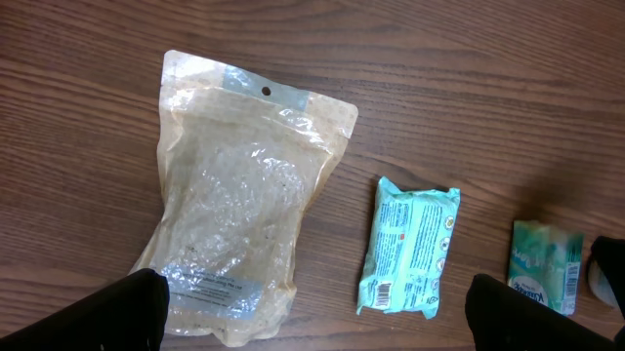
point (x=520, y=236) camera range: 12.1 in
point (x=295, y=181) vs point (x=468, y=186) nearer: point (x=295, y=181)
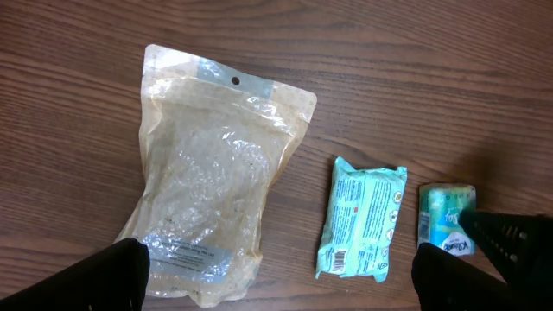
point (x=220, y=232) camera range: 10.0 in
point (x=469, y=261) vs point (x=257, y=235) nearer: point (x=257, y=235)
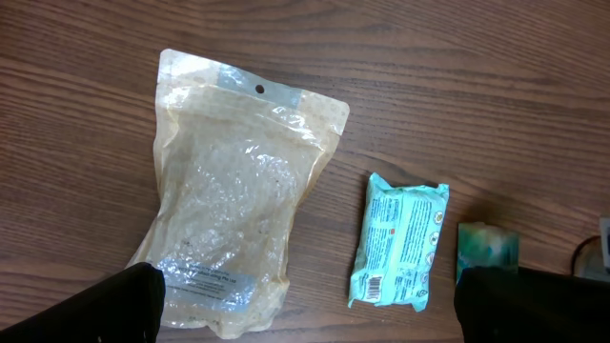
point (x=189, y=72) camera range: 9.6 in
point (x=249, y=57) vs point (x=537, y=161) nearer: point (x=249, y=57)
